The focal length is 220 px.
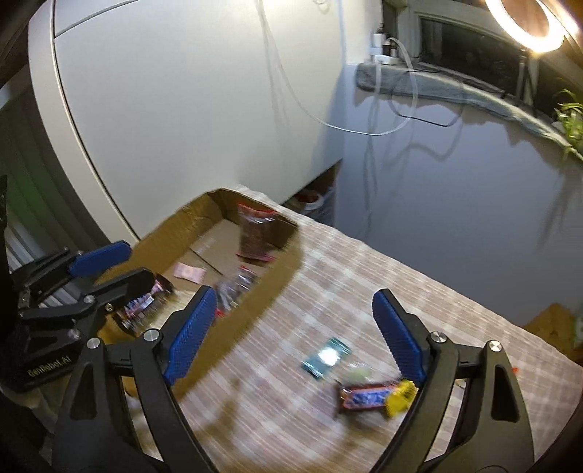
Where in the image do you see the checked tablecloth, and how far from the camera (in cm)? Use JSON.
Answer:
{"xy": [364, 284], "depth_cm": 25.3}

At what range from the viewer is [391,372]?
6.96 inches

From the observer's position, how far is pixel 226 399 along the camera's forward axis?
0.557ft

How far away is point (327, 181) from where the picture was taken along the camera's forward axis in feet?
2.565

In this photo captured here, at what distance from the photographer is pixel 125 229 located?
27.9cm

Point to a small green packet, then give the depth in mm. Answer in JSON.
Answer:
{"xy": [326, 359], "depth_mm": 193}

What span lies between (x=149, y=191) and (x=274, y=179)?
290mm

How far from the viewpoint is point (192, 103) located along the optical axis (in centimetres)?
28.4

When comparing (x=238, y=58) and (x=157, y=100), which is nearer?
(x=157, y=100)

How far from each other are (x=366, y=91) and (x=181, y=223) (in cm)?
55.3

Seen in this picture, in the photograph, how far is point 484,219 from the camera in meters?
0.457

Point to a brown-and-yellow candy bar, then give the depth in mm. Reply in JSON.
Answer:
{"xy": [376, 397], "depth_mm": 147}

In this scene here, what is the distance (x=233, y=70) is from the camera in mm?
301

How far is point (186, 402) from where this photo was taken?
0.534ft

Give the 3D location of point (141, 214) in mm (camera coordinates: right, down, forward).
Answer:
(-240, -25, 298)

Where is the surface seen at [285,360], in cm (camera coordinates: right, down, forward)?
(-0.7, 13.3, 20.0)

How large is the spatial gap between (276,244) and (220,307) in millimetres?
119

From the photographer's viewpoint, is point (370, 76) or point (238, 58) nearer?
point (238, 58)

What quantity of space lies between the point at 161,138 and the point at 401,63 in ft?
2.415
